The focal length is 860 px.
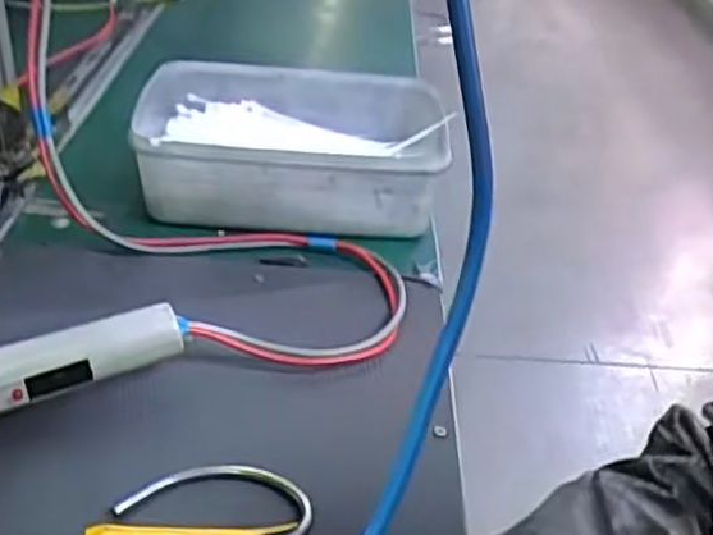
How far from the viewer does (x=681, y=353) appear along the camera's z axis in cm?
173.6

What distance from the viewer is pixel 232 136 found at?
71.9 centimetres

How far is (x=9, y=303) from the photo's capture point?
0.52 meters

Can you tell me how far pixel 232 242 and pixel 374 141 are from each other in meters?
0.18

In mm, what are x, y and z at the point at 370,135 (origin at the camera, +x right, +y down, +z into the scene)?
(12, -111, 721)

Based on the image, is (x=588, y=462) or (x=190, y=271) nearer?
(x=190, y=271)

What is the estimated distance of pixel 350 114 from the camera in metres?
0.70

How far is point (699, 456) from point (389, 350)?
211 mm

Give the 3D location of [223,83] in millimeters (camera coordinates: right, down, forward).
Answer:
(-108, -148, 693)

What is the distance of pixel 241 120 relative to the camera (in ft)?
2.34

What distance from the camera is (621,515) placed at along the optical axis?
0.31m

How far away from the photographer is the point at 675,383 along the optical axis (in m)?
1.69

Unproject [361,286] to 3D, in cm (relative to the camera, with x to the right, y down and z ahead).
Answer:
(0.3, 1.2, 57.3)

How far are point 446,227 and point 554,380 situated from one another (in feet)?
3.60

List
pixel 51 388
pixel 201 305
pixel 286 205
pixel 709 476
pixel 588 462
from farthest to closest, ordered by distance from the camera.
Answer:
pixel 588 462 → pixel 286 205 → pixel 201 305 → pixel 51 388 → pixel 709 476

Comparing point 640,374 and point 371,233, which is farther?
point 640,374

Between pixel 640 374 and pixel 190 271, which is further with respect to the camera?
pixel 640 374

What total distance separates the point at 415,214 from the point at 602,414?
1.12m

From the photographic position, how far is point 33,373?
16.74 inches

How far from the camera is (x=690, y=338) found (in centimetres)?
175.3

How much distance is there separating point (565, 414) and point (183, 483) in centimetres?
129.4

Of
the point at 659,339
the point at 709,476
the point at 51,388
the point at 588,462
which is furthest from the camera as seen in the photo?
the point at 659,339

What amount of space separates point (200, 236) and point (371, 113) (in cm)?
19.4
